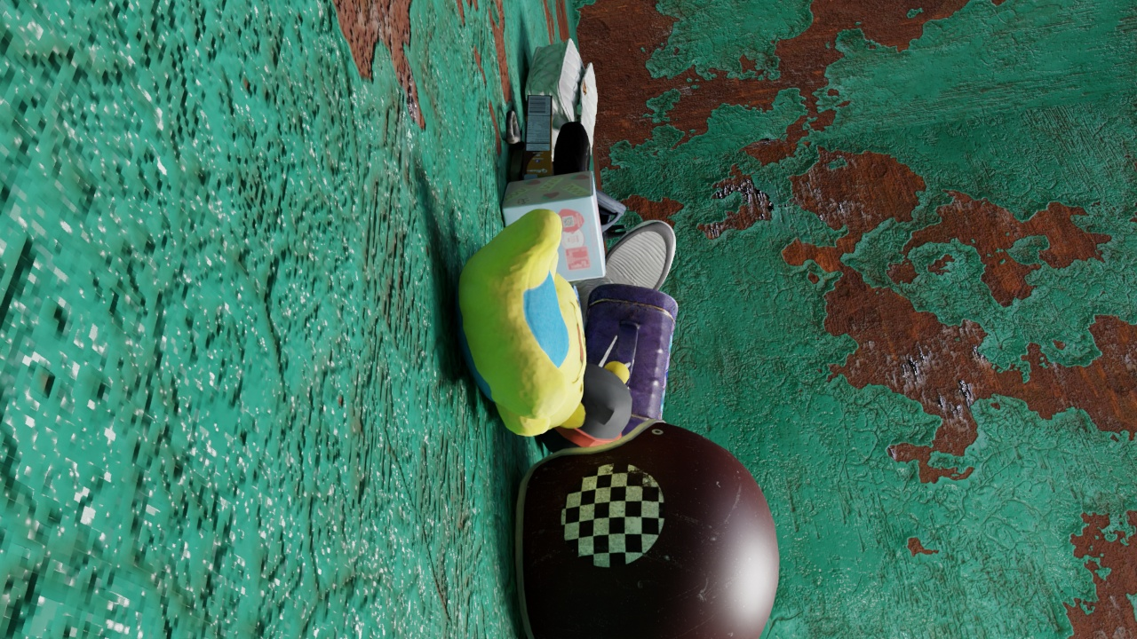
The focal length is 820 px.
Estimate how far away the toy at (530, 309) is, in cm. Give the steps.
Edge pixels: (533, 209), (577, 428)
True span ≈ 16.9 cm
Apparent span = √((577 - 533)² + (428 - 209)²) = 223 px
Distance = focal length × true span / apparent span = 820 × 16.9 / 223 = 62.1 cm
